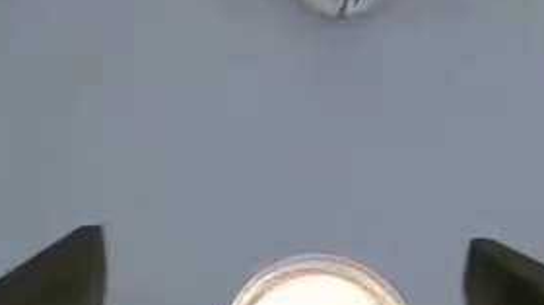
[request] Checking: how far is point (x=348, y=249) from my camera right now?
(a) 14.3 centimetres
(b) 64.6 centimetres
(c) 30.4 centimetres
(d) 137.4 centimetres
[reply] c
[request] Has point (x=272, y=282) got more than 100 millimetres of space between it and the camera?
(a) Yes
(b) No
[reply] a
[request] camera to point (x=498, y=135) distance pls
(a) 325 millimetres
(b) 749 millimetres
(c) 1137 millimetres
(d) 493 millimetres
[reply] a
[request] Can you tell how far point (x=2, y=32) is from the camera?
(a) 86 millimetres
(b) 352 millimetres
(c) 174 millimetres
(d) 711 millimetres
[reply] b
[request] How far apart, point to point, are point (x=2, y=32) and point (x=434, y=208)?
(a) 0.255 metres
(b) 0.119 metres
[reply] a
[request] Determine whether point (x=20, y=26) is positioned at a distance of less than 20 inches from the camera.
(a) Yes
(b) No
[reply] a
